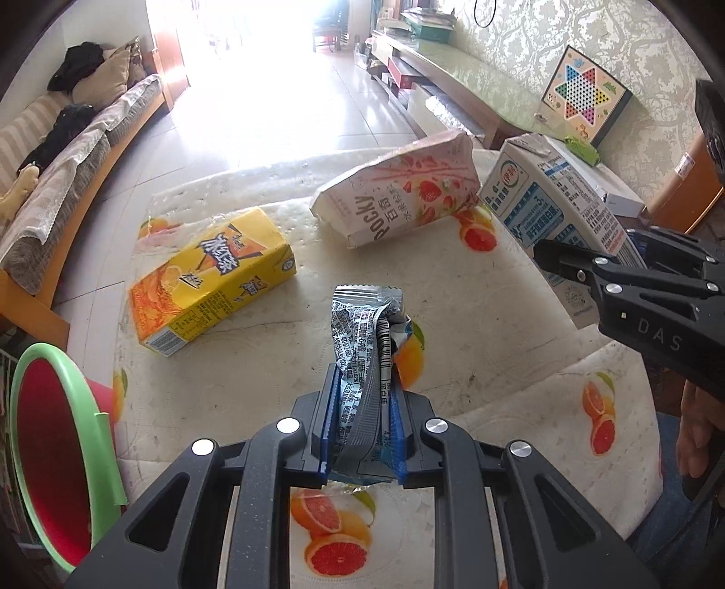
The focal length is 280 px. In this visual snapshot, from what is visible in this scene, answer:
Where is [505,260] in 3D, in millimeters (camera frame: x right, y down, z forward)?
(136, -42, 238)

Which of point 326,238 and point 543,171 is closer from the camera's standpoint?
point 543,171

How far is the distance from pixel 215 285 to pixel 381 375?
0.437 feet

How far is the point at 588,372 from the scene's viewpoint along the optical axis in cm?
18.9

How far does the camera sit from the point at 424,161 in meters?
0.223

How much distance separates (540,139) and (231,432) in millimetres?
272

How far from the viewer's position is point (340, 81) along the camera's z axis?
57.54 inches

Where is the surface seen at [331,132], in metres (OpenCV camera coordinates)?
(-0.146, -0.789, 1.090)

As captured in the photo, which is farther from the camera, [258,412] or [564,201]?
[258,412]

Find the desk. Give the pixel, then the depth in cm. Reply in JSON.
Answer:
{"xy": [521, 326], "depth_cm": 20.8}

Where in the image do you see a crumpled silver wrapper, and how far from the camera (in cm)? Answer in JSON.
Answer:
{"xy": [365, 354], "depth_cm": 10.2}

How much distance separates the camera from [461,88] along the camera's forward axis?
625 mm

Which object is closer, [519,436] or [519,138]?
[519,138]

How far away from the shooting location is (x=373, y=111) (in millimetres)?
1227

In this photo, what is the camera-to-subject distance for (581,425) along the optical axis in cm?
16.8

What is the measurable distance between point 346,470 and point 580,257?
14.2 cm

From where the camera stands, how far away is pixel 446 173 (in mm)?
229

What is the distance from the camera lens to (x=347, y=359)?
0.107 meters

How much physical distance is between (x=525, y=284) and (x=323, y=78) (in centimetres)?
209.2
